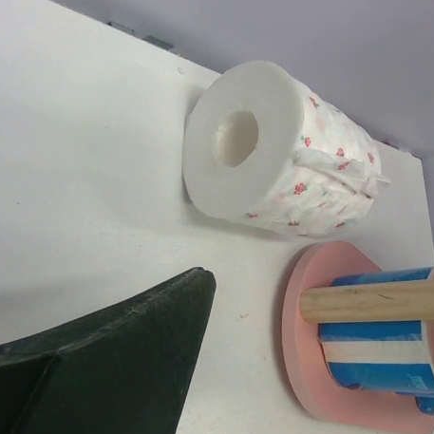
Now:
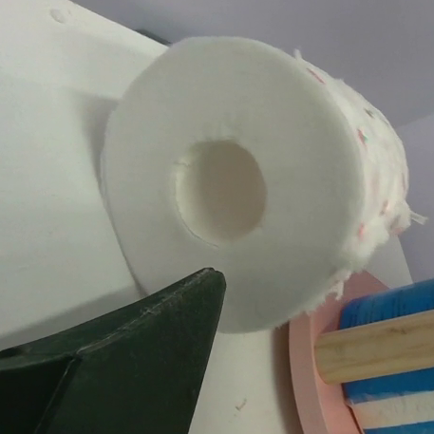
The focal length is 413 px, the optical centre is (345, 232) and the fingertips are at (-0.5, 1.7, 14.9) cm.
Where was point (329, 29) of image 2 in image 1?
[365, 76]
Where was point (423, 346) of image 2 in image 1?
[365, 303]
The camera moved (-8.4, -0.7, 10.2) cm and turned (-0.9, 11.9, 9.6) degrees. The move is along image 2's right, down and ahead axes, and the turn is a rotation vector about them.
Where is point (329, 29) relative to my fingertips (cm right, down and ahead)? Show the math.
Same point in image 1: (365, 76)
Lens distortion: small
With the camera's turn undone = (365, 76) rotated by (0.9, -11.9, -9.6) degrees = (251, 72)
Shift in x = 251 - 329 = -78 px
Pixels from centre = 251 - 345 = -94 px
Depth = (focal length × move right - pixels from centre × move ahead) / shift = (413 × (-8.4) - (-94) × 10.2) / (-78) = (-3469.2 - (-958.8)) / (-78) = -2510.4 / (-78) = 32.2 cm
Right of the camera = (x - centre x) × depth / focal length = (329 - 345) × 32.2 / 413 = -1.2 cm
Down from the camera = (y - centre y) × depth / focal length = (29 - 232) × 32.2 / 413 = -15.8 cm
From the fingertips = (right, down, depth) - fingertips = (-1.2, -15.8, 32.2) - (-0.5, 1.7, 14.9) = (-0.7, -17.5, 17.3) cm
Would closing now pinch that exact spot? no
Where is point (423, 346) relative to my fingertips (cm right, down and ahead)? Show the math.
Same point in image 1: (365, 303)
Lens distortion: small
With the camera's turn undone = (365, 303) rotated by (0.9, -11.9, -9.6) degrees = (290, 300)
Shift in x = 290 - 423 = -133 px
Pixels from centre = 290 - 345 = -55 px
Depth = (focal length × move right - pixels from centre × move ahead) / shift = (413 × (-8.4) - (-55) × 10.2) / (-133) = (-3469.2 - (-561)) / (-133) = -2908.2 / (-133) = 21.9 cm
Right of the camera = (x - centre x) × depth / focal length = (423 - 345) × 21.9 / 413 = 4.1 cm
Down from the camera = (y - centre y) × depth / focal length = (346 - 232) × 21.9 / 413 = 6.0 cm
From the fingertips = (right, down, depth) - fingertips = (4.1, 6.0, 21.9) - (-0.5, 1.7, 14.9) = (4.6, 4.3, 7.0) cm
Would closing now pinch that exact spot? no
